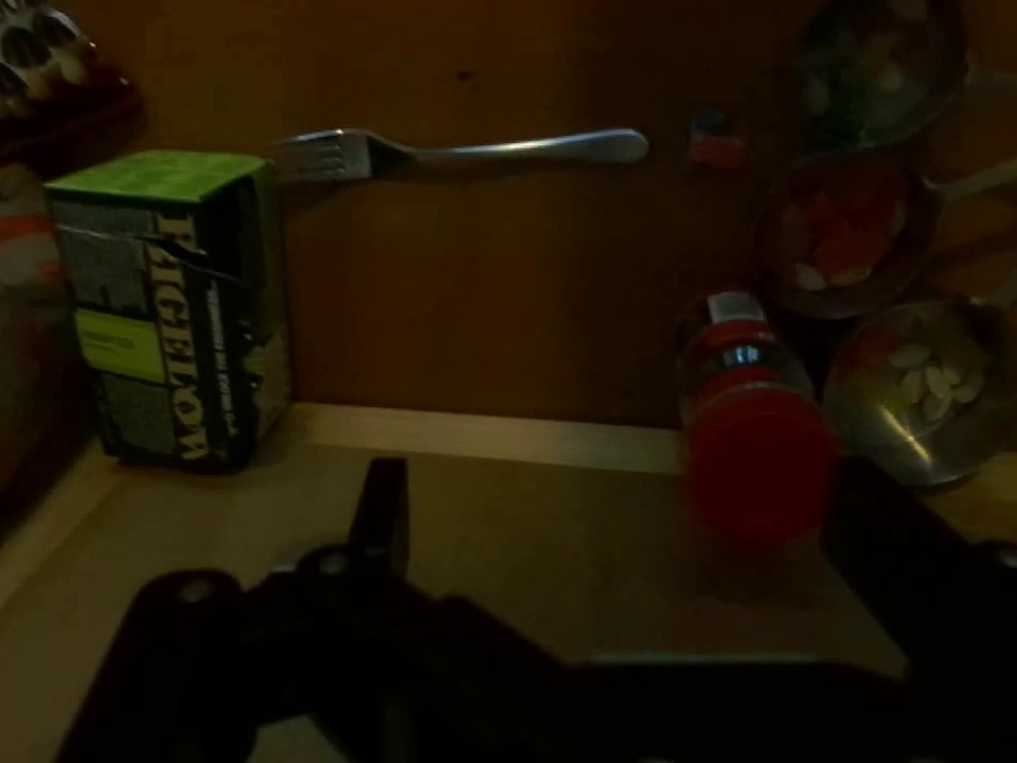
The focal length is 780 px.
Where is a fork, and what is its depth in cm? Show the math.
Position in the image: (469, 151)
Endpoints: (272, 155), (646, 155)
Apparent size = 646 - 272 = 374 px
Actual size ~ 17.9 cm
Depth = focal length * actual size / apparent size = 780 * 17.9 / 374 = 37.3 cm
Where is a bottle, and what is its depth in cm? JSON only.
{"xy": [760, 465], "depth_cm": 25.6}
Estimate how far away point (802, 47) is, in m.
0.320
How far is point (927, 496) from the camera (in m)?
0.363
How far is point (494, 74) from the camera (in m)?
0.351
